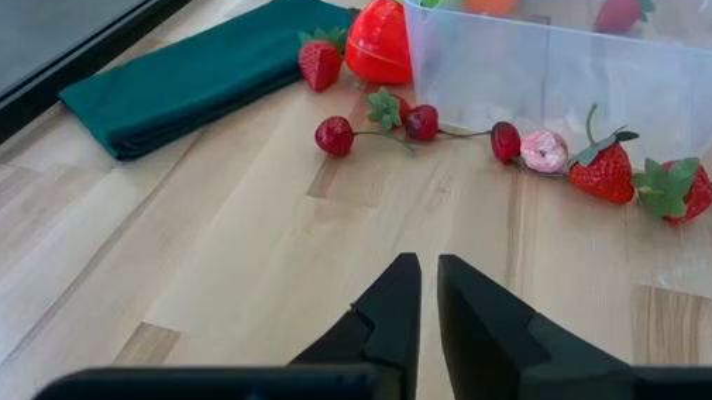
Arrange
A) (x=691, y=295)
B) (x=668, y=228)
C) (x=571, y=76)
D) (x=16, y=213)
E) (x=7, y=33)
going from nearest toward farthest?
(x=691, y=295) → (x=668, y=228) → (x=571, y=76) → (x=16, y=213) → (x=7, y=33)

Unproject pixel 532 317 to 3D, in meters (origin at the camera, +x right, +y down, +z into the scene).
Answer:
(0.029, 0.019, 0.073)

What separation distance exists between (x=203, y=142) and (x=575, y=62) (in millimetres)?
247

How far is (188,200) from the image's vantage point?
291mm

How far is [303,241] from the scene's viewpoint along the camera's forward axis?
0.860 ft

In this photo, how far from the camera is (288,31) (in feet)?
1.33

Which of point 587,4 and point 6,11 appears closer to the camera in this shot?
point 587,4

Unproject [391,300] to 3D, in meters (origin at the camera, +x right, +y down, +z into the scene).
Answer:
(0.006, 0.018, 0.081)

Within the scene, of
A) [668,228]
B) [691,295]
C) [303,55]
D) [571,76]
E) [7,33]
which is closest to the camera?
[691,295]

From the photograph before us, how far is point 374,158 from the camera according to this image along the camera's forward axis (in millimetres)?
298

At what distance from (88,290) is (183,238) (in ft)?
0.18

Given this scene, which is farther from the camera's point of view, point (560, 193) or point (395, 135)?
point (395, 135)

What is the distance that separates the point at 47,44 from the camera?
2205 millimetres

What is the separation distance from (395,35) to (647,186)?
0.20m

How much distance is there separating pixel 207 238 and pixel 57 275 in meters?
0.08

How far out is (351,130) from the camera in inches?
11.78

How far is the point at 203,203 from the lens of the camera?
0.29 m

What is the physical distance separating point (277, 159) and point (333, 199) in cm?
5.4

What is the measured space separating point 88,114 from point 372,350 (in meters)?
0.35

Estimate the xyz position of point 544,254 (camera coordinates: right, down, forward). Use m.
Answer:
(0.104, 0.030, 0.245)

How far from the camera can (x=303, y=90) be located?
35.5 cm

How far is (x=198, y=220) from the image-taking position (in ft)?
0.92

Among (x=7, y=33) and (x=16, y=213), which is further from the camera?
(x=7, y=33)
